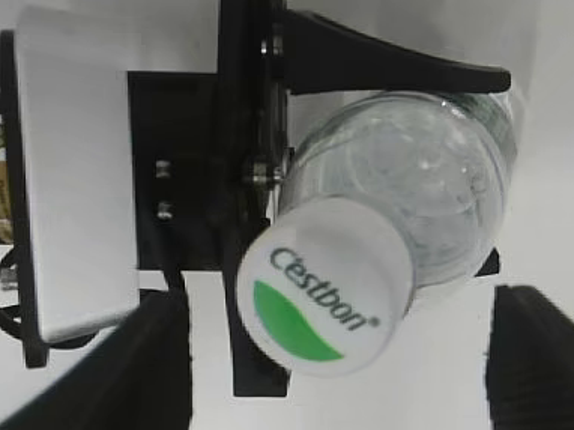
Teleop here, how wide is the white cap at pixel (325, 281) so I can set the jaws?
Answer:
2.9 cm
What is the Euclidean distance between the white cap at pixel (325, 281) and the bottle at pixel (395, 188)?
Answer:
5.0 cm
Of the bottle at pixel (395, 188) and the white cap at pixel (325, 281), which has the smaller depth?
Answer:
the white cap
